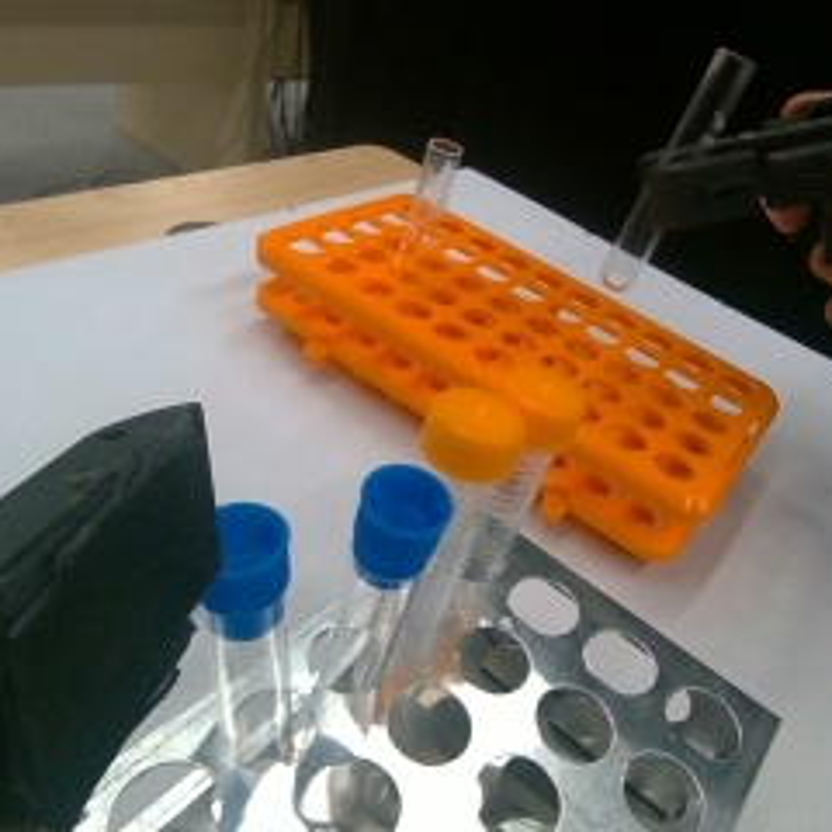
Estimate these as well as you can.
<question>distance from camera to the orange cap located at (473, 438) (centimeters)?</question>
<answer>about 15.2 centimeters</answer>
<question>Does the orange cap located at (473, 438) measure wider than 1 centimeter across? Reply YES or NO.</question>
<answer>YES</answer>
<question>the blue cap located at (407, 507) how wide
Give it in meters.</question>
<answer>about 0.016 meters</answer>
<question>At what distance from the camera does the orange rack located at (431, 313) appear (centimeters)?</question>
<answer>about 34.4 centimeters</answer>
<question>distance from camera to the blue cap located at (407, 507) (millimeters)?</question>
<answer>about 134 millimeters</answer>
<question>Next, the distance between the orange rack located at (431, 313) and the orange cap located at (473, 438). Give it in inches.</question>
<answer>about 7.9 inches</answer>
